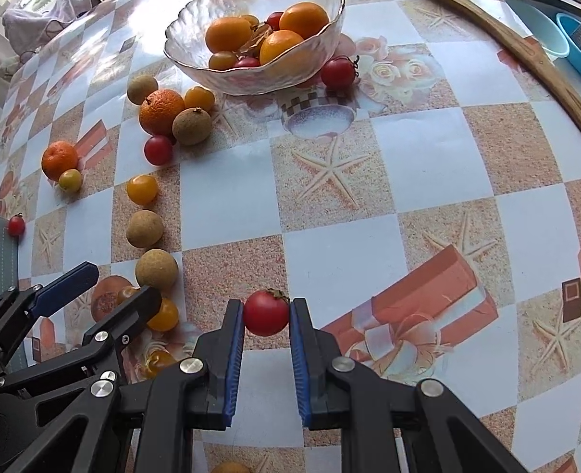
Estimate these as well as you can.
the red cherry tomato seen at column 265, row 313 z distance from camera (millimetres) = 110
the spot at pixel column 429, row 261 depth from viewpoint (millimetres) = 148
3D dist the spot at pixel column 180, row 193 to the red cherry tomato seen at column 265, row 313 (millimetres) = 117
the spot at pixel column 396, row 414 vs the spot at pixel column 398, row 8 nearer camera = spot at pixel column 396, row 414
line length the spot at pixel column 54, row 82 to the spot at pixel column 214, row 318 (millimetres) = 420
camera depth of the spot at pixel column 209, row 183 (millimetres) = 185
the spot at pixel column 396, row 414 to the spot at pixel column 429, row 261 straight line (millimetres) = 102
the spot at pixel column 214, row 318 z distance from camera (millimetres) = 166
